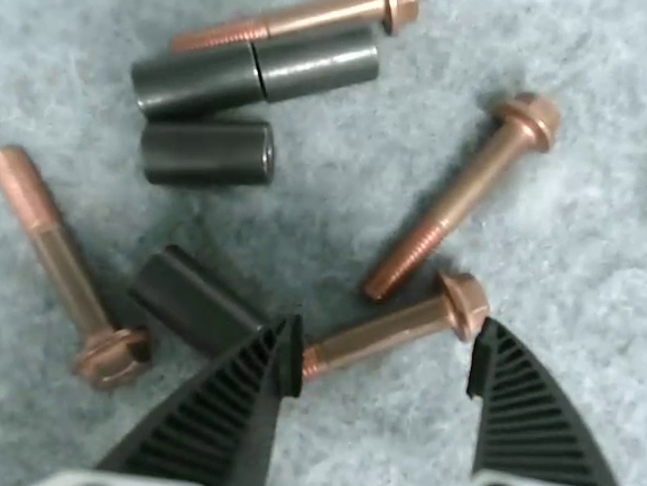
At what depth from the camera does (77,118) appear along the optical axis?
5.92 inches

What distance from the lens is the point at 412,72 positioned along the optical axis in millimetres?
153

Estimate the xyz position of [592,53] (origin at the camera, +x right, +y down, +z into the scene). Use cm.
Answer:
(8.3, -5.9, 15.3)

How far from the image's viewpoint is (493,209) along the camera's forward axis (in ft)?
0.477

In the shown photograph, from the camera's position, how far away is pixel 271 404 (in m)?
0.106

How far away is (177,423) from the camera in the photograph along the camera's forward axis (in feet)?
0.278

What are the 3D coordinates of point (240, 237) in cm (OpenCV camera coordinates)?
(-2.4, -0.2, 14.4)

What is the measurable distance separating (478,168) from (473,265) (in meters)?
0.027

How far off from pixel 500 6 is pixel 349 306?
0.105 metres

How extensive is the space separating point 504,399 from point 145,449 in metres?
0.064

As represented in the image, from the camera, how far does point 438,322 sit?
0.132 m

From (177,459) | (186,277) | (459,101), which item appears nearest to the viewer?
(177,459)

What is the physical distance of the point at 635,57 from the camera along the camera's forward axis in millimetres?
153

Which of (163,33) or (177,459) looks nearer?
(177,459)

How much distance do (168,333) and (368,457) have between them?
0.206 feet

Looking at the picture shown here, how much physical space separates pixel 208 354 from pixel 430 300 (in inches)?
2.32

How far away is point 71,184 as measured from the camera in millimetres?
147

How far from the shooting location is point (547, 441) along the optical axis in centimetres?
8.6

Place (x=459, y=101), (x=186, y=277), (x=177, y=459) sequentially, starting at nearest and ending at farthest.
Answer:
(x=177, y=459), (x=186, y=277), (x=459, y=101)

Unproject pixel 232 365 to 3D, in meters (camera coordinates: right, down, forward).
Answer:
(-0.018, 0.024, 0.101)

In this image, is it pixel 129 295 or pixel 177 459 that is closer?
pixel 177 459

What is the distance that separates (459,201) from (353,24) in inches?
2.32
